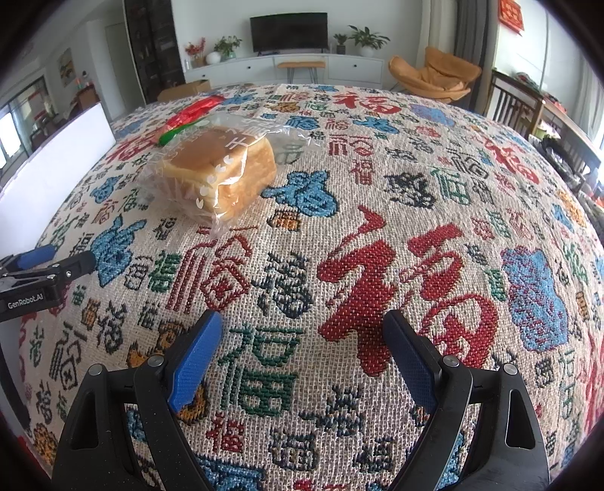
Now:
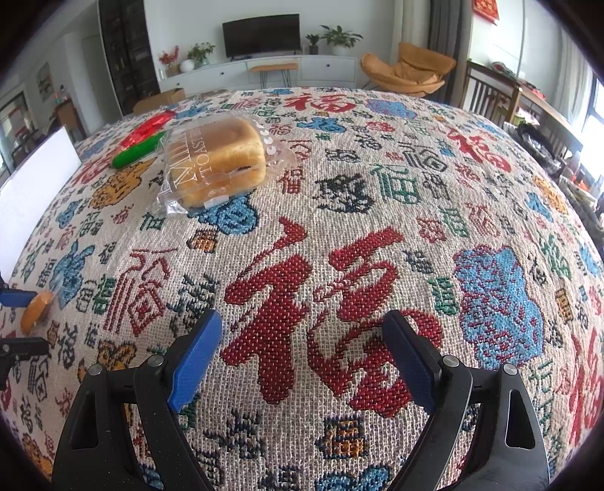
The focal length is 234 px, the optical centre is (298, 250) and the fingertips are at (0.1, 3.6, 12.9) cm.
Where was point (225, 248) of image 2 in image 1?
[311, 228]
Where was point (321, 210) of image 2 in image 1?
[394, 202]
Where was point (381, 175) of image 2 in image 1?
[439, 177]
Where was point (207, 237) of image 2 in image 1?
[288, 217]
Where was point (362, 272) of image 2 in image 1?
[435, 259]
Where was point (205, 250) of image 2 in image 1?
[289, 229]
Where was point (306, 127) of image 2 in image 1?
[362, 125]
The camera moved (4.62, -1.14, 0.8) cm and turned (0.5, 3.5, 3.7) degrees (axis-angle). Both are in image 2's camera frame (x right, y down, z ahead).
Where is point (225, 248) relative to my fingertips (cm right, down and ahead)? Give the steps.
In image 1: (311, 228)
Lens distortion: small
Corrected for the turn = (311, 228) rotated by (-0.5, -3.5, -3.7) degrees = (295, 230)
Shift in x = 295 - 225 = 70 px
Pixels from centre = 295 - 298 = -3 px
Depth = (focal length * move right - pixels from centre * move ahead) / shift = (234 * 4.62 - (-3) * 0.8) / 70 = (1081.08 - (-2.4)) / 70 = 1083.48 / 70 = 15.5 cm
Right of the camera ≈ -5.0 cm
Down from the camera ≈ -0.1 cm
Offset = (right, down, depth) - fingertips = (-5.0, -0.1, 15.5) - (0.1, 3.6, 12.9) = (-5.1, -3.7, 2.6) cm
Between the fingers? no
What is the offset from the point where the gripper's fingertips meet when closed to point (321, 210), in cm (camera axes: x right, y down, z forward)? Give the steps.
In image 1: (394, 202)
Lens distortion: too large to triangulate
Estimated depth ≈ 16.9 cm
Right of the camera = (x - centre x) * depth / focal length = (321 - 298) * 16.9 / 234 = 1.7 cm
Down from the camera = (y - centre y) * depth / focal length = (210 - 250) * 16.9 / 234 = -2.9 cm
Offset = (right, down, depth) - fingertips = (1.7, -2.9, 16.9) - (0.1, 3.6, 12.9) = (1.6, -6.5, 4.0) cm
Between the fingers? no
